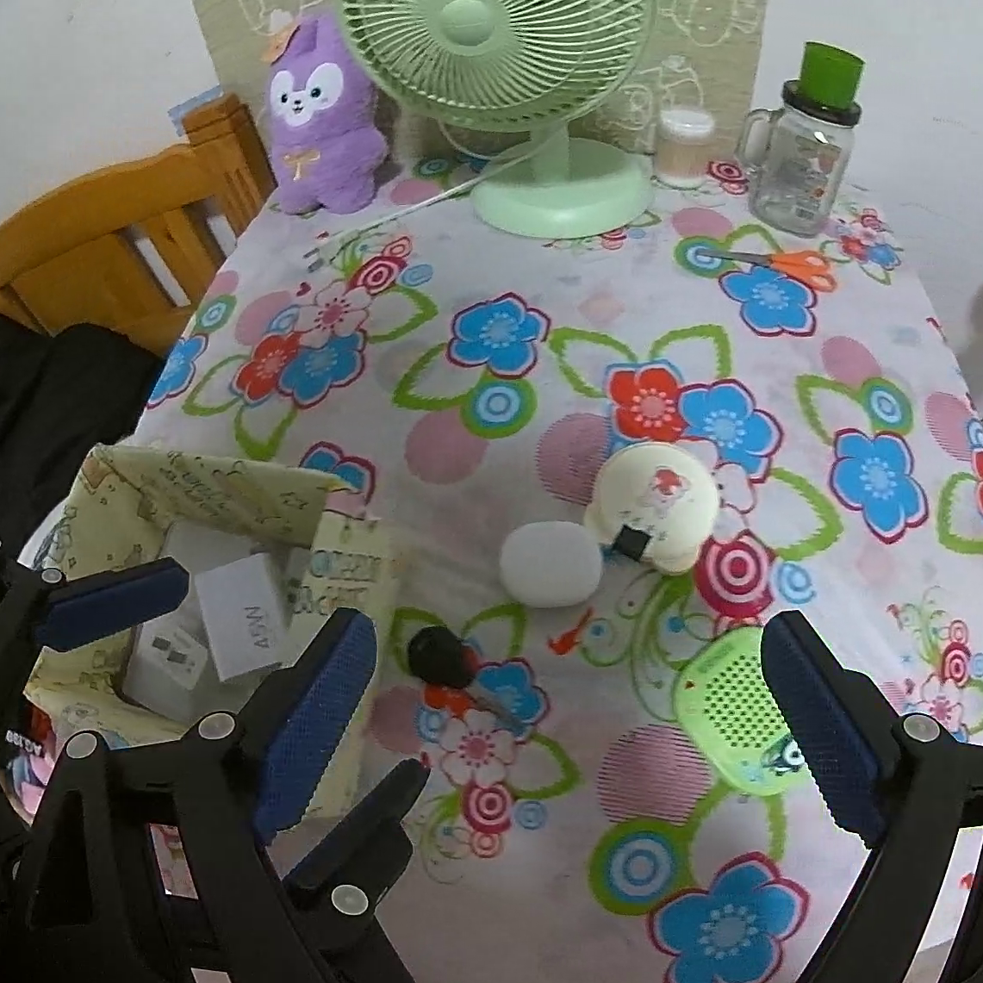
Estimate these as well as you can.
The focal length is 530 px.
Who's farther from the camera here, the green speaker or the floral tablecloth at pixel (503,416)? The floral tablecloth
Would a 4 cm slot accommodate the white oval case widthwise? No
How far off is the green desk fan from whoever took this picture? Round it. 23 cm
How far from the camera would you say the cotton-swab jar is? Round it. 43 cm
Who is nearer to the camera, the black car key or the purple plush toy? The black car key
